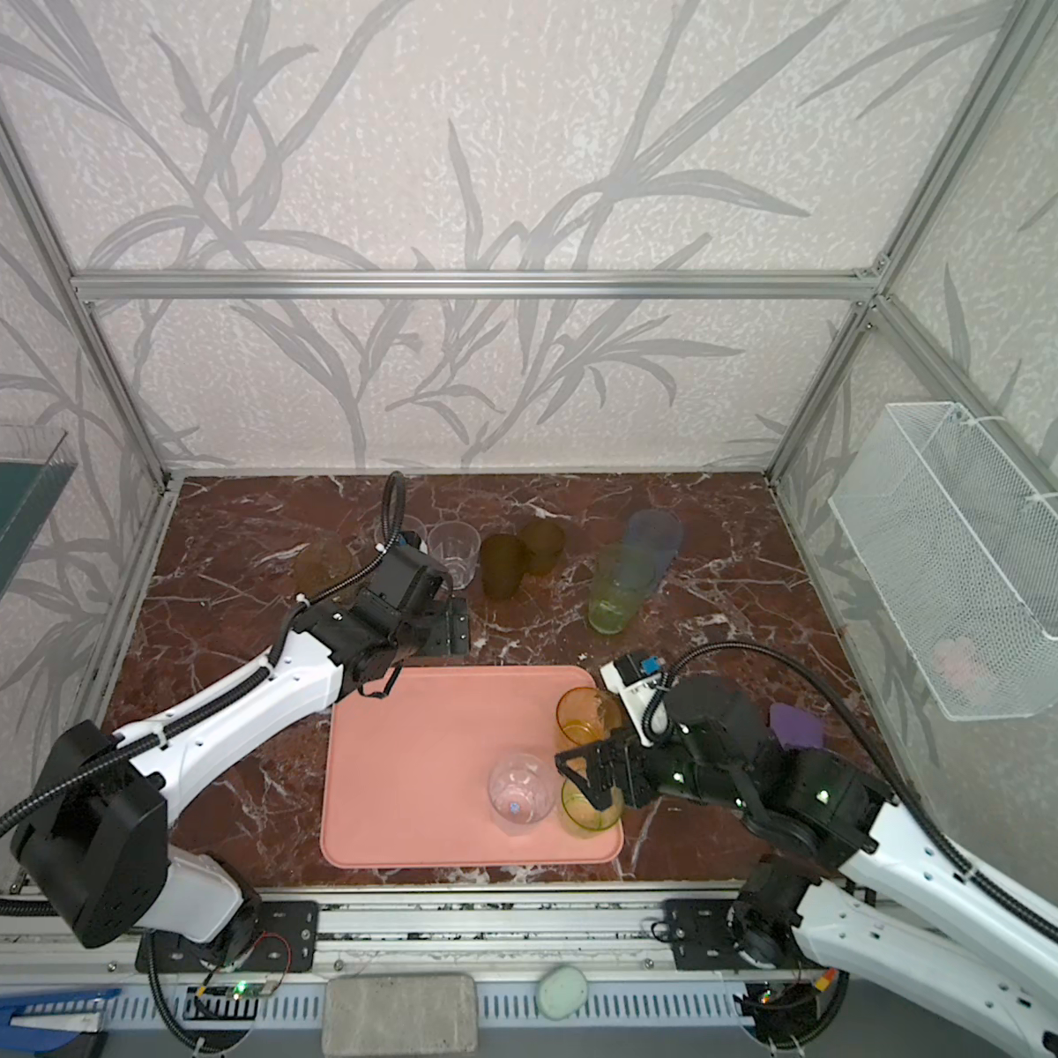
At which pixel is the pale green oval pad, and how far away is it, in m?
(562, 991), 0.698 m
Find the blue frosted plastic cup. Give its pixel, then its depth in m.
(652, 540), 1.007 m
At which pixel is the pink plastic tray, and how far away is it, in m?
(405, 784), 0.856 m
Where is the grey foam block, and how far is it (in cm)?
(365, 1014), 67.9 cm
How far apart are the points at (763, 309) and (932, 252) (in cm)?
21.7
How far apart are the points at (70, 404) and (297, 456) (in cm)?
39.6
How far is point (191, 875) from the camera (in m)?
0.55
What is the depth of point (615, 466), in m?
1.27
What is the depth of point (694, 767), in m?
0.61
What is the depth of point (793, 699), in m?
0.96
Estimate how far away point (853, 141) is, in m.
0.85
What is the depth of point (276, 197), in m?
0.90
